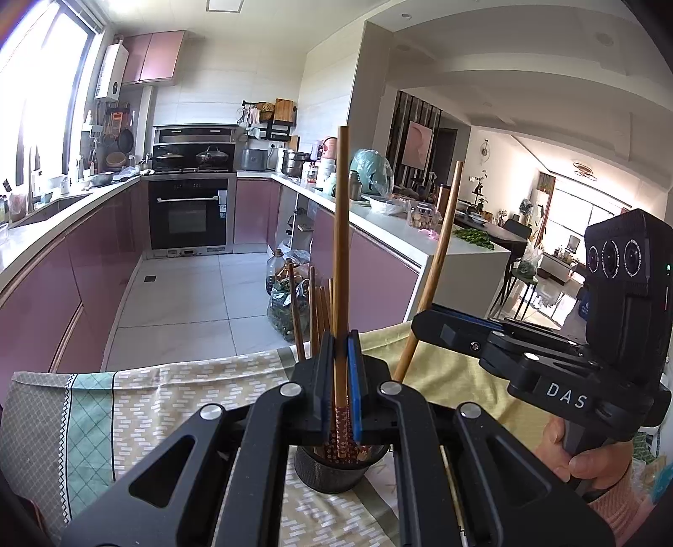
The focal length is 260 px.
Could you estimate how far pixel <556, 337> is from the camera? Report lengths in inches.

4.8 inches

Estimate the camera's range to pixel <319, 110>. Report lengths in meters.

1.977 meters

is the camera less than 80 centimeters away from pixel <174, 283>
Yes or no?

no

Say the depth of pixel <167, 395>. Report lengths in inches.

10.2 inches

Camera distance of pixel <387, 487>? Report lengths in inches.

8.5 inches

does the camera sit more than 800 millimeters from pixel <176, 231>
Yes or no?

yes

